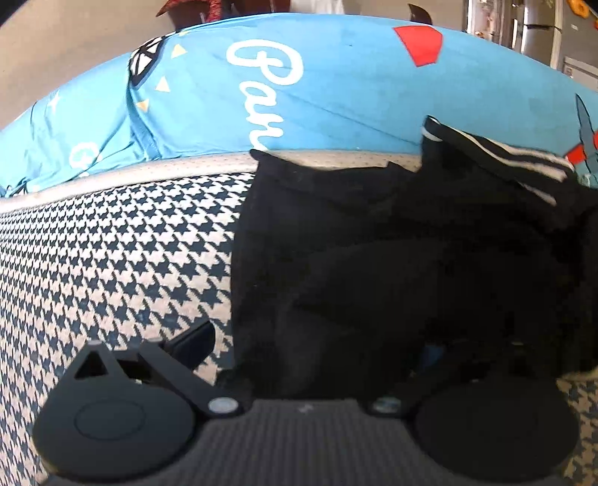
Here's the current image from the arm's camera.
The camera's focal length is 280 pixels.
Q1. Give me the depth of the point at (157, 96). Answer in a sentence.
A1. The point at (157, 96) sits 25.4 centimeters from the camera.

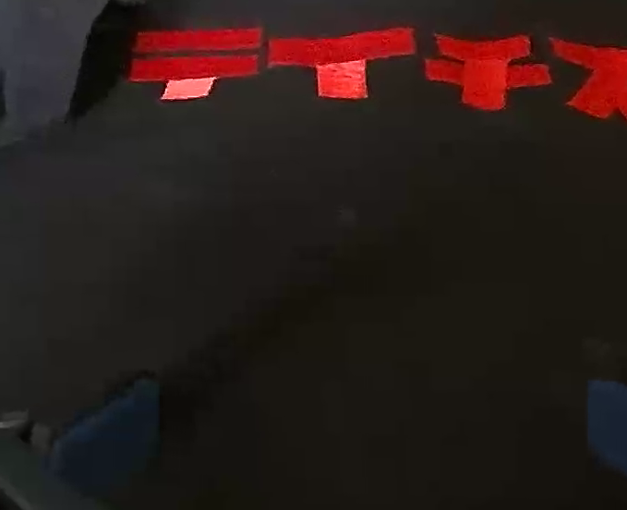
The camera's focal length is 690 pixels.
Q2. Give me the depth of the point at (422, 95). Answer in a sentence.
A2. The point at (422, 95) sits 20.3 centimeters from the camera.

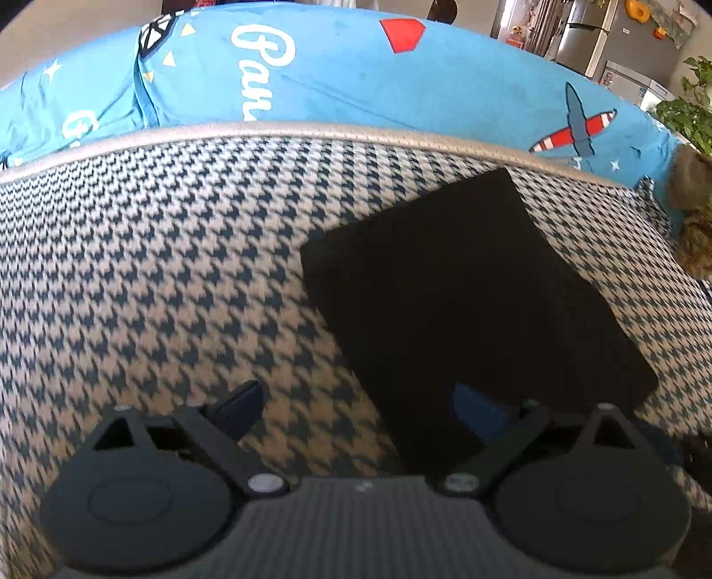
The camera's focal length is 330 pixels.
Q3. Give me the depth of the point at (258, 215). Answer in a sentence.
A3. The point at (258, 215) sits 26.6 centimeters from the camera.

